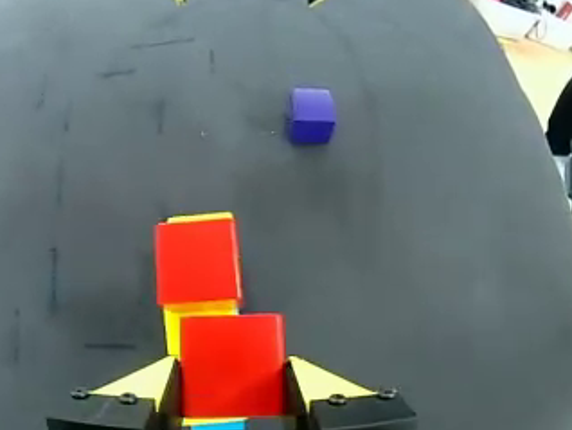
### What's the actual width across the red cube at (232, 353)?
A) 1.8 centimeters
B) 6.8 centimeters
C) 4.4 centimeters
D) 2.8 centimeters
D

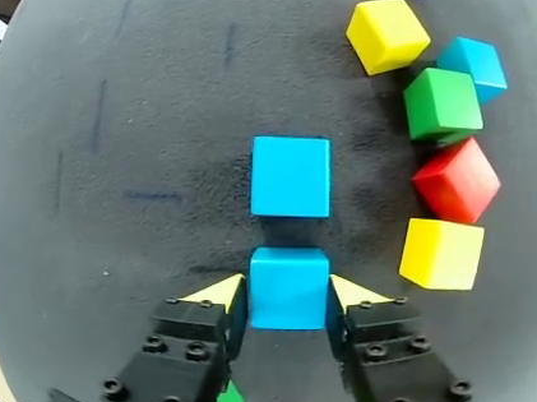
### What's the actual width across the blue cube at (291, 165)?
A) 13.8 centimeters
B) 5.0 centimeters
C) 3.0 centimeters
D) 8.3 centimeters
C

